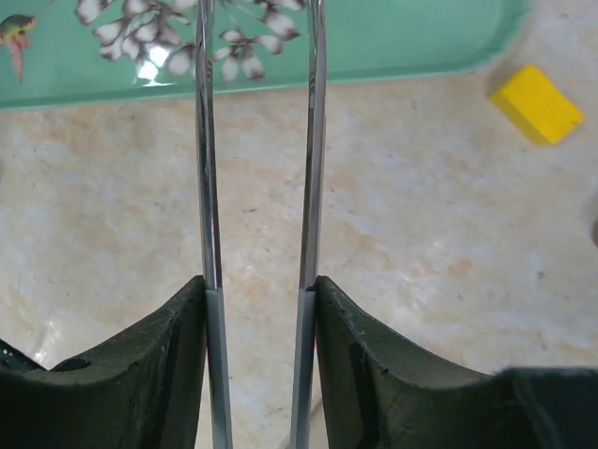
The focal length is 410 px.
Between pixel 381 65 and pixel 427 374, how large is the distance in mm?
270

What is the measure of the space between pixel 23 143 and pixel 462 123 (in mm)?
355

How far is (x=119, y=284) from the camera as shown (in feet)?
1.129

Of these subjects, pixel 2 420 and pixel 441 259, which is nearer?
pixel 2 420

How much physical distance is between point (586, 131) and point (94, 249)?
0.388 m

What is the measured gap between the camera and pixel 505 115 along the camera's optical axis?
297 millimetres

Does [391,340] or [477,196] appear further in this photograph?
[477,196]

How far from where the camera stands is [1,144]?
1.102ft

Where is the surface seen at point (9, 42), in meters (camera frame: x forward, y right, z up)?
(0.318, -0.237, 0.149)

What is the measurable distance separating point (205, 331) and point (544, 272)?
284 millimetres

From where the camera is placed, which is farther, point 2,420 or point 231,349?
point 231,349

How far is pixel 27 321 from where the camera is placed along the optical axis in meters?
0.358

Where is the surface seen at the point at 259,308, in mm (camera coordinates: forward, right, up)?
(336, -33, -69)

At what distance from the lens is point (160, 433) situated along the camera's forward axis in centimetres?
7.2

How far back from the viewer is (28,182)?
339 mm

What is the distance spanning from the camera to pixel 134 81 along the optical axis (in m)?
0.314

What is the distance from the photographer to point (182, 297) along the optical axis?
0.374ft

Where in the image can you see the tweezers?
(205, 139)
